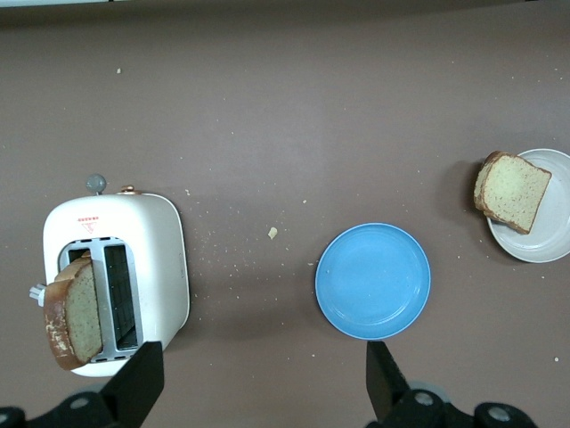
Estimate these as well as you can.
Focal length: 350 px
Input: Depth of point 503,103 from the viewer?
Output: 23.7 inches
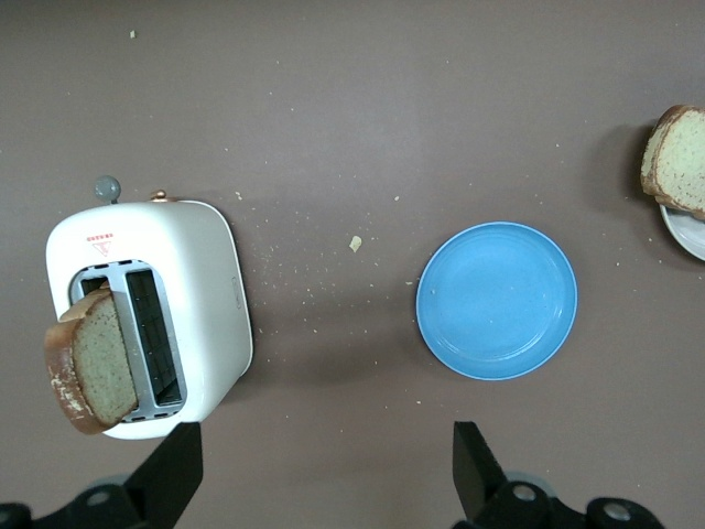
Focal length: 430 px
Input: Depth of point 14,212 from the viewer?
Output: 20.9 inches
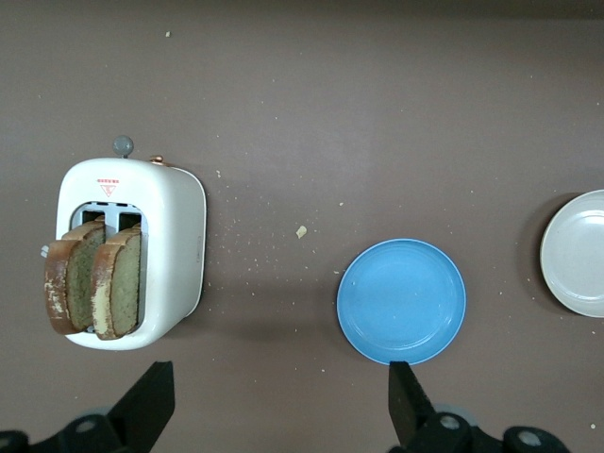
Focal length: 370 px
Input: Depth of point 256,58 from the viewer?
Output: 21.8 inches
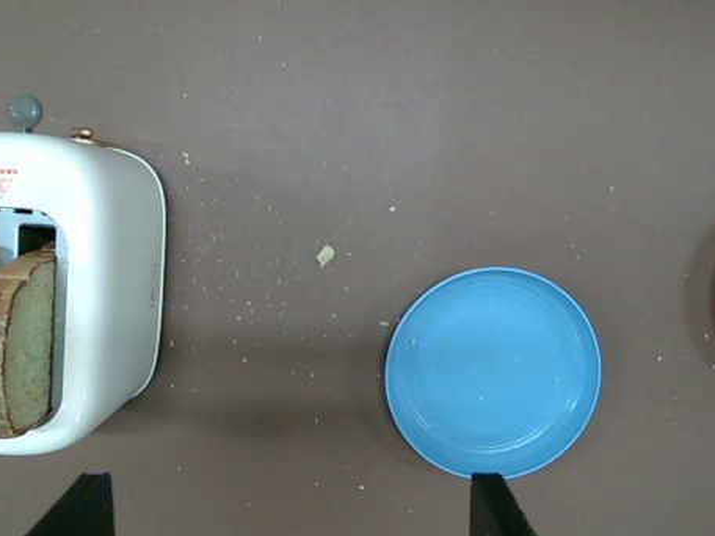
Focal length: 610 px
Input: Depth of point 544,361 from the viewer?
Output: 22.7 inches
